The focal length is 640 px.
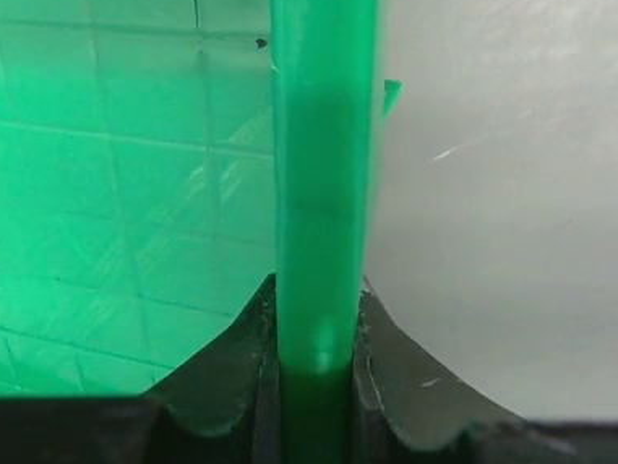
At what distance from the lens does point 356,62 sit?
8.7 cm

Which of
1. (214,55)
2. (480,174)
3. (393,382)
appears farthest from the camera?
(480,174)

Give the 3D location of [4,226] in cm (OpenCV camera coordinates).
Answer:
(-10.0, -0.2, 20.7)

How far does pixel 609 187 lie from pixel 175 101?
138mm

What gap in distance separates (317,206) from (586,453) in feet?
0.218

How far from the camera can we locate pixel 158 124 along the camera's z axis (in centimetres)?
18.0

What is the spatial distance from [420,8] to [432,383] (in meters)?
0.139

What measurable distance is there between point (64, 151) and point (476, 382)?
0.541 ft

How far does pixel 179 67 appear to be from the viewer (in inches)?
6.74

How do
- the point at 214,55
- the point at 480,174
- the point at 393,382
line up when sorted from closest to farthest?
1. the point at 393,382
2. the point at 214,55
3. the point at 480,174

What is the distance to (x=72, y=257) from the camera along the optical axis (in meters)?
0.207

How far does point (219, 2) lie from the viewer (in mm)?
160

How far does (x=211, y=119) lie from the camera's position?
0.176 metres

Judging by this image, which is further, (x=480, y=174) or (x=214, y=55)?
(x=480, y=174)

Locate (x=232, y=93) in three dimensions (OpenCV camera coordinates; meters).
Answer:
(-0.021, -0.038, 0.171)

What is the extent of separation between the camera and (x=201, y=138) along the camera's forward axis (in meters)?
0.179

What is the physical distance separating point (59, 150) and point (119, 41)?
41 millimetres

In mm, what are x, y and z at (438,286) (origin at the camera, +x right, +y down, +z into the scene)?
(46, 19, 225)

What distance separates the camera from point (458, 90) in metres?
0.198

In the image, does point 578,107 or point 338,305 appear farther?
point 578,107

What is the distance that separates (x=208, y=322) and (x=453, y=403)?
0.138 m

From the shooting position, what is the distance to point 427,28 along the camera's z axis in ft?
0.631

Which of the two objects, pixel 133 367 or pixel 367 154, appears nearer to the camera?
pixel 367 154
